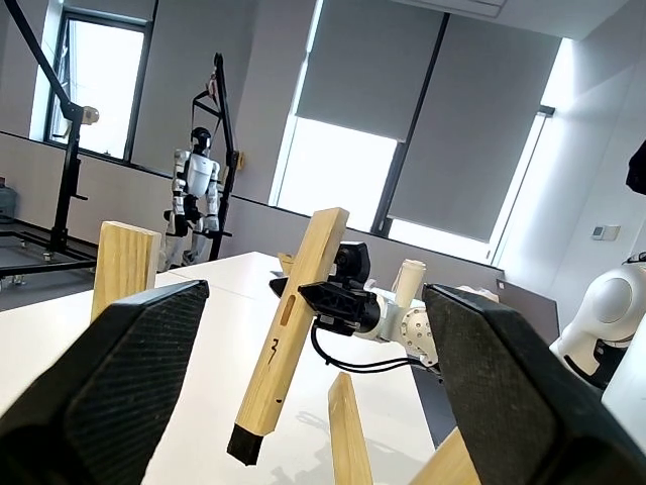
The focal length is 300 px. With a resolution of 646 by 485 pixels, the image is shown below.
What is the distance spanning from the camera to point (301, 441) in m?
0.391

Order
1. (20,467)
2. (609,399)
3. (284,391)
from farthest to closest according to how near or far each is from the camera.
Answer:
(284,391) > (609,399) > (20,467)

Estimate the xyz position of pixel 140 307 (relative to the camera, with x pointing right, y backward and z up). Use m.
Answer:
(-0.040, -0.067, -0.009)

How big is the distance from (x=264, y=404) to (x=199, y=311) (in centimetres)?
19.8

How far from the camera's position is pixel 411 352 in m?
0.397

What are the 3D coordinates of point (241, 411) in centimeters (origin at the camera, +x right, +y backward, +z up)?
(-7.1, -27.1, -12.9)

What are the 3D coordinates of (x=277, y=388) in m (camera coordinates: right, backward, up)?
(-0.039, -0.262, -0.106)

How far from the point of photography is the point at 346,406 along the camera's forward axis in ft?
1.121

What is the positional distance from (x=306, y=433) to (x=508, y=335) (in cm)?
40.8

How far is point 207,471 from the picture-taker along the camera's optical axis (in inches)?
12.48

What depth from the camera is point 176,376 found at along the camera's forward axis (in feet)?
0.260

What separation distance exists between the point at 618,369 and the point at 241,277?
95.2 cm

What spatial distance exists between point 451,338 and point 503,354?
1.9 centimetres

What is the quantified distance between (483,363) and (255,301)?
31.56 inches

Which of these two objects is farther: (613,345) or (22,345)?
(22,345)

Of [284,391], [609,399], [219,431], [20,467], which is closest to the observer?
[20,467]

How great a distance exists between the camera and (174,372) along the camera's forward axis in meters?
0.078

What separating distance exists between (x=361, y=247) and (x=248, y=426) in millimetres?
204

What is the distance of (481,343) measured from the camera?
0.067 meters

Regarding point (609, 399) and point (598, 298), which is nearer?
point (609, 399)

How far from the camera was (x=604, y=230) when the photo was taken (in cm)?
149.7

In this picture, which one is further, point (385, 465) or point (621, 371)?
point (385, 465)

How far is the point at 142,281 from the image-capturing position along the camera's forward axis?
0.779ft
